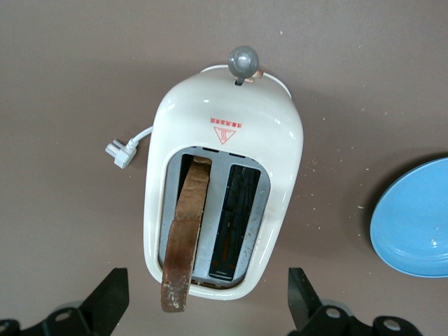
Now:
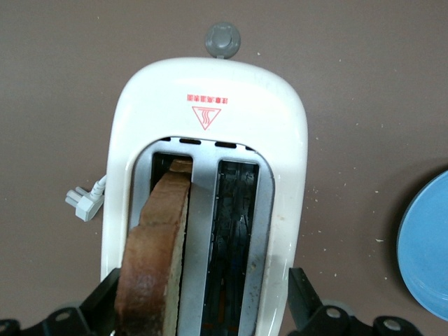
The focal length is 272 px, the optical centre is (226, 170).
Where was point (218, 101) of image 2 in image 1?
[234, 125]
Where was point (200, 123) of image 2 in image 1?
[219, 139]
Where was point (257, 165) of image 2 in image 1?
[259, 171]
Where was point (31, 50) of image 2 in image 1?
[66, 10]
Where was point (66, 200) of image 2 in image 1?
[106, 150]
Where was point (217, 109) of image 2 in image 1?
[233, 131]
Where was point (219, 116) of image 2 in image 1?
[234, 136]
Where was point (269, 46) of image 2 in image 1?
[293, 25]
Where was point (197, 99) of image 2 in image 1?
[218, 122]
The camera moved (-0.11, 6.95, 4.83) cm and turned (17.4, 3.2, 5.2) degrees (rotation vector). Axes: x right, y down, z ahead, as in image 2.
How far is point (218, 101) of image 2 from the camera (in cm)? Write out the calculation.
In image 1: (234, 125)
Lens distortion: small
Corrected for the turn = (234, 125) rotated by (-17.4, -3.2, -5.2) degrees = (218, 208)
Shift in y = 208 - 101 = 107 px
Pixels from centre = 208 - 170 = 38 px
Depth = (focal length * move down - pixels from centre * move ahead) / shift = (272 * 6.95 - 38 * 4.83) / 107 = (1890.4 - 183.54) / 107 = 1706.86 / 107 = 16.0 cm
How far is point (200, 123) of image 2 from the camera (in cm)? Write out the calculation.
In image 1: (219, 139)
Lens distortion: small
Corrected for the turn = (219, 139) rotated by (-17.4, -3.2, -5.2) degrees = (204, 224)
Shift in y = 224 - 123 = 101 px
Pixels from centre = 224 - 170 = 54 px
Depth = (focal length * move down - pixels from centre * move ahead) / shift = (272 * 6.95 - 54 * 4.83) / 101 = (1890.4 - 260.82) / 101 = 1629.58 / 101 = 16.1 cm
